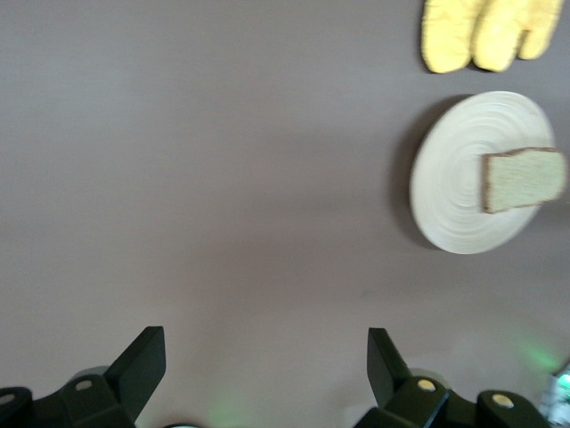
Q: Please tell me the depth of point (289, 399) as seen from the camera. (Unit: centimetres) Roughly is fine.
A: Roughly 72 centimetres.
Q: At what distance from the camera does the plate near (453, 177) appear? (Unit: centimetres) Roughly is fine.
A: Looks like 64 centimetres.
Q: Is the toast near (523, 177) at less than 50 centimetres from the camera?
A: no
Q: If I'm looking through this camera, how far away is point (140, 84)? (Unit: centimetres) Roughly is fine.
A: 49 centimetres, roughly.
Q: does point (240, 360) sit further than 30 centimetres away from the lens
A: yes
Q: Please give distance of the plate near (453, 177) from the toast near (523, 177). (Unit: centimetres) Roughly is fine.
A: The distance is about 13 centimetres.
